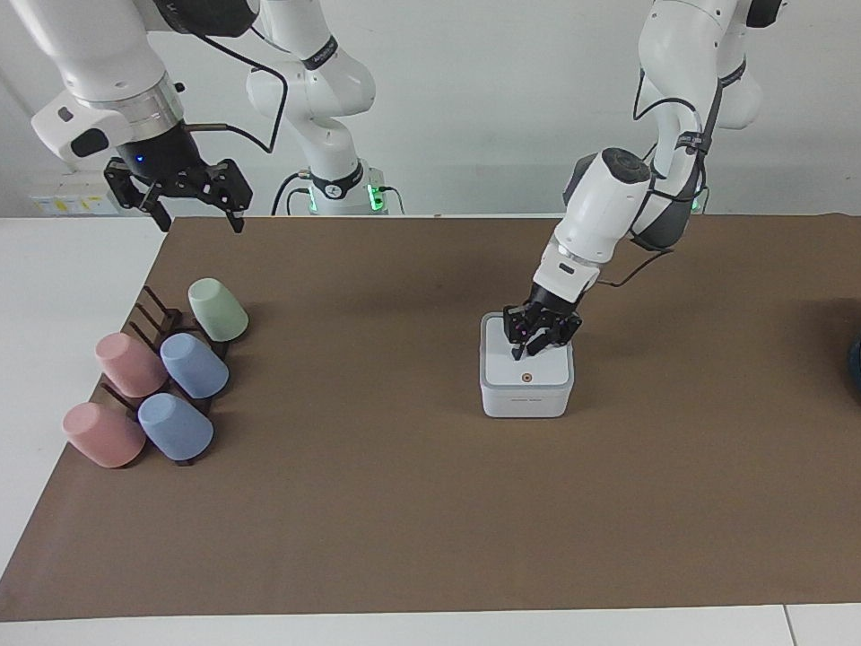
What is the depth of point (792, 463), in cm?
91.5
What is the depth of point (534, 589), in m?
0.795
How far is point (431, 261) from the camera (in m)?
1.162
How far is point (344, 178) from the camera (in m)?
1.269
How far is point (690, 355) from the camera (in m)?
1.035
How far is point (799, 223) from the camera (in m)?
1.246
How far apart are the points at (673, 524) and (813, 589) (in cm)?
21.2
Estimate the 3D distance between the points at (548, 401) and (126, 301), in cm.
84.3
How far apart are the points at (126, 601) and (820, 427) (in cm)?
111.1
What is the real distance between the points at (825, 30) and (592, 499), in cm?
153.0
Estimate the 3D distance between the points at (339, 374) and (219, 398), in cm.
20.3
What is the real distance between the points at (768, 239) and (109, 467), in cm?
131.3
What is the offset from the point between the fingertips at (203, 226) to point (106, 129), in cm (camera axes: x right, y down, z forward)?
1.2, -6.0, -18.8
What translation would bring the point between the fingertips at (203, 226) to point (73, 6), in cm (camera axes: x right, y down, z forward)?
4.4, -13.4, -26.7
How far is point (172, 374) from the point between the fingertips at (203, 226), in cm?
30.8
